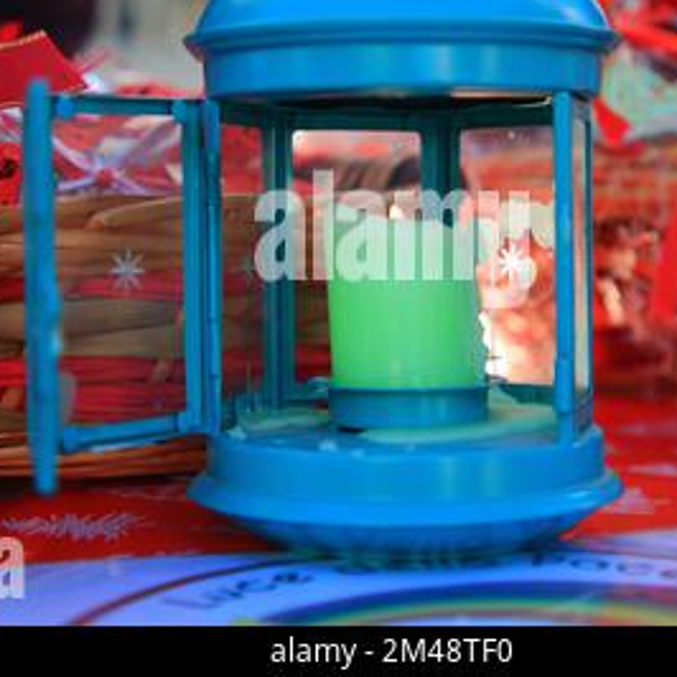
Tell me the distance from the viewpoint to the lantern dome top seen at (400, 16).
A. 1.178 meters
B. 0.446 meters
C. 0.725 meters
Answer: C
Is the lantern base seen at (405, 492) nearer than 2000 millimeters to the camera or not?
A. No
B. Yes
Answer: B
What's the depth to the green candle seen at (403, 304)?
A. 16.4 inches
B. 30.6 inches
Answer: B
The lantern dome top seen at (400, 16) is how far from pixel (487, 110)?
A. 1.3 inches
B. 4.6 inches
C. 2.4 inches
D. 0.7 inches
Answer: B
